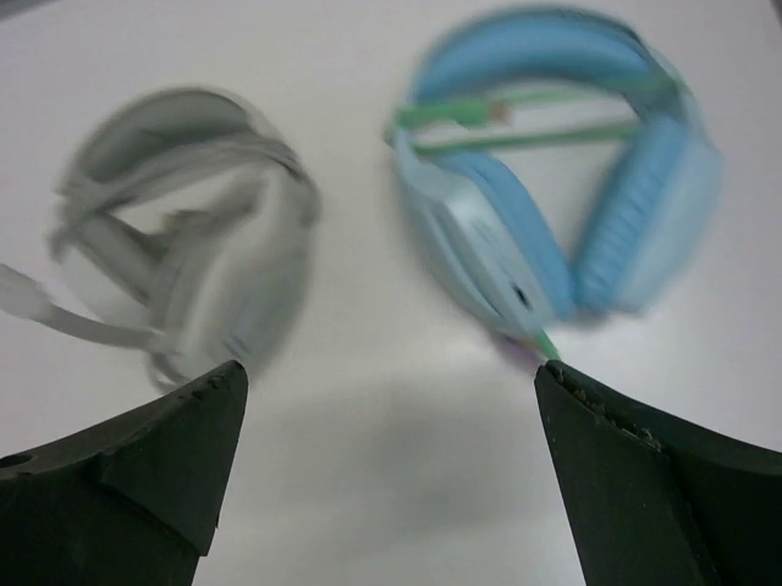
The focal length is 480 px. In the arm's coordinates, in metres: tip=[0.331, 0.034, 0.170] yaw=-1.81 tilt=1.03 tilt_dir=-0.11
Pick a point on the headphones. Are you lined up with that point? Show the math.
Headphones: at (493, 250)
Going straight down, the gripper lands at: (450, 376)
Gap right in the image ≈ 0.033 m
Gap up in the image ≈ 0.064 m
Image right, in the arm's axes = (cos(yaw), sin(yaw)) = (cos(-1.81), sin(-1.81)) = (-0.237, -0.972)
Image up, in the arm's axes = (-sin(yaw), cos(yaw)) = (0.972, -0.237)
Move = gap right × image right + gap up × image up = 0.033 × (-0.237, -0.972) + 0.064 × (0.972, -0.237) = (0.054, -0.047) m
Target = tip + move = (0.331, 0.034) + (0.054, -0.047) = (0.385, -0.013) m
Distance to move = √(0.054² + (-0.047)²) = 0.072 m
Lined up (within 0.02 m)? 0.072 ≥ 0.02, so no
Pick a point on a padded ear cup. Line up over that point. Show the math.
Padded ear cup: at (633, 194)
Going straight down, the gripper lands at: (450, 376)
Gap right in the image ≈ 0.104 m
Gap up in the image ≈ 0.089 m
Image right, in the arm's axes = (cos(yaw), sin(yaw)) = (cos(-1.81), sin(-1.81)) = (-0.237, -0.972)
Image up, in the arm's axes = (-sin(yaw), cos(yaw)) = (0.972, -0.237)
Move = gap right × image right + gap up × image up = 0.104 × (-0.237, -0.972) + 0.089 × (0.972, -0.237) = (0.062, -0.122) m
Target = tip + move = (0.331, 0.034) + (0.062, -0.122) = (0.393, -0.088) m
Distance to move = √(0.062² + (-0.122)²) = 0.137 m
Lined up already (within 0.02 m)? 0.137 ≥ 0.02, so no
